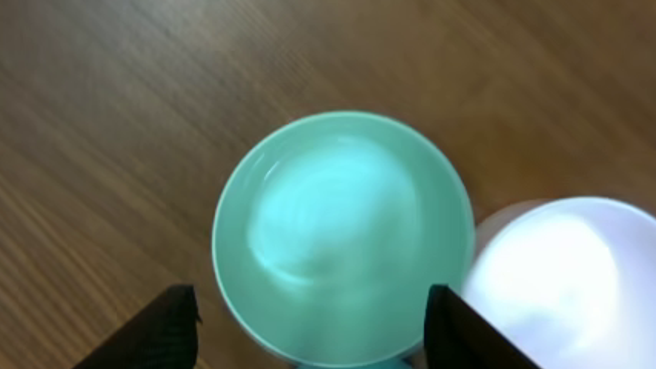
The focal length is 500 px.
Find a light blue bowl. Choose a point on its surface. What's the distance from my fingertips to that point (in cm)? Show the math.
Where the fingertips would meet: at (309, 308), depth ≈ 9.5 cm
Light blue bowl: at (346, 220), depth ≈ 27.3 cm
Forward = object depth - fingertip depth = 27.3 - 9.5 = 17.8 cm
Right of the fingertips ≈ 1.8 cm
Down from the fingertips ≈ 1.5 cm
Straight-line distance = √(forward² + right² + down²) = √(17.8² + 1.8² + 1.5²) = 18.0 cm
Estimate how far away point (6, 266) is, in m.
0.265
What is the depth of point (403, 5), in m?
0.266
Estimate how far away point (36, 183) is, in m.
0.263
